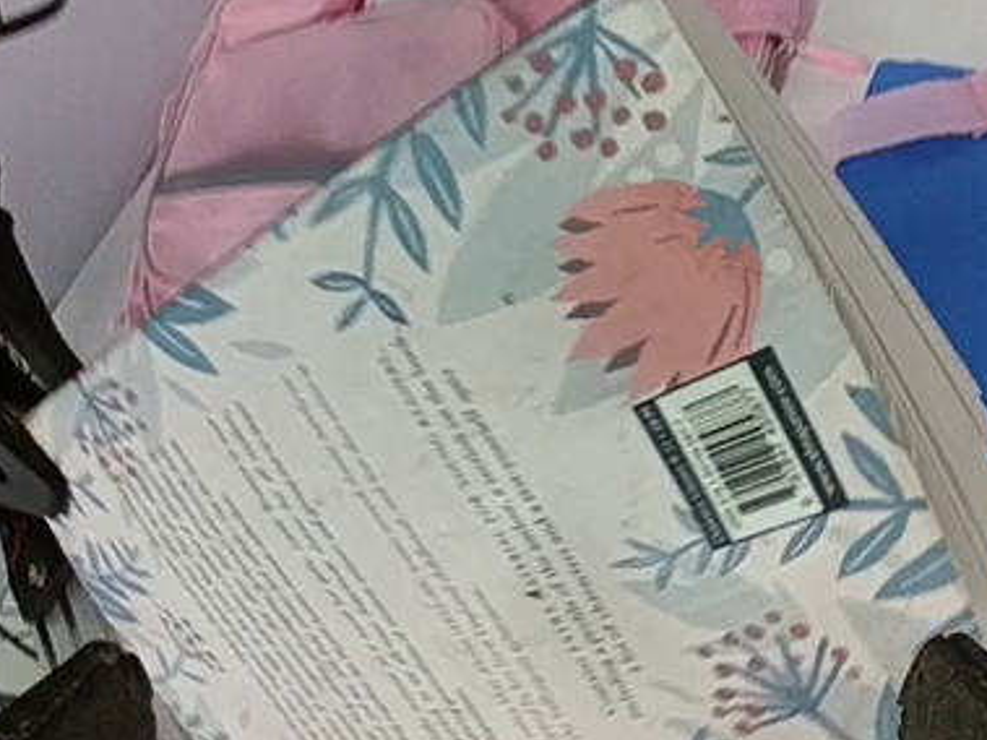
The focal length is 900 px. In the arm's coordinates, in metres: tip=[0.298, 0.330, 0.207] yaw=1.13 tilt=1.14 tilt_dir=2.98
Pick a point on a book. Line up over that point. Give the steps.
Book: at (558, 491)
Spot straight below the gripper: (724, 716)
Offset right in the picture ≈ -0.015 m
Offset up in the picture ≈ 0.036 m
Picture right, in the arm's axes = (cos(yaw), sin(yaw)) = (cos(1.13), sin(1.13)) = (0.427, 0.904)
Picture up, in the arm's axes = (-sin(yaw), cos(yaw)) = (-0.904, 0.427)
Move = offset right × picture right + offset up × picture up = -0.015 × (0.427, 0.904) + 0.036 × (-0.904, 0.427) = (-0.039, 0.002) m
Target = tip + move = (0.298, 0.330) + (-0.039, 0.002) = (0.259, 0.332) m
Length of the move = √((-0.039)² + 0.002²) = 0.039 m
Already lined up (within 0.02 m)? 0.039 ≥ 0.02, so no
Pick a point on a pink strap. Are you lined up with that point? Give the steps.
Pink strap: at (946, 108)
Spot straight below the gripper: (724, 716)
Offset right in the picture ≈ 0.068 m
Offset up in the picture ≈ 0.218 m
Picture right, in the arm's axes = (cos(yaw), sin(yaw)) = (cos(1.13), sin(1.13)) = (0.427, 0.904)
Picture up, in the arm's axes = (-sin(yaw), cos(yaw)) = (-0.904, 0.427)
Move = offset right × picture right + offset up × picture up = 0.068 × (0.427, 0.904) + 0.218 × (-0.904, 0.427) = (-0.168, 0.155) m
Target = tip + move = (0.298, 0.330) + (-0.168, 0.155) = (0.130, 0.485) m
Length of the move = √((-0.168)² + 0.155²) = 0.229 m
Lined up (within 0.02 m)? 0.229 ≥ 0.02, so no
